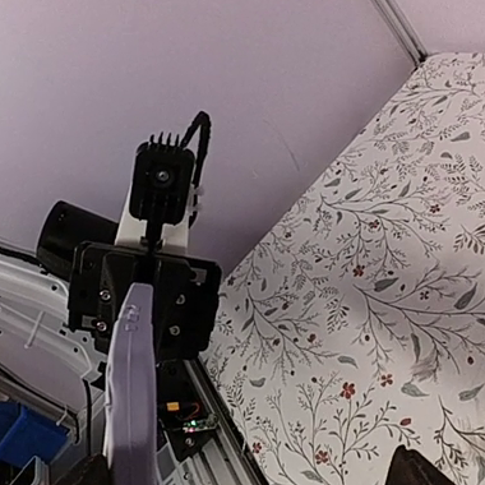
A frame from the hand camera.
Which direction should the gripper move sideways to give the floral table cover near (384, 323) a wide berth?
left
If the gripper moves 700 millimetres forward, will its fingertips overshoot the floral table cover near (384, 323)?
yes
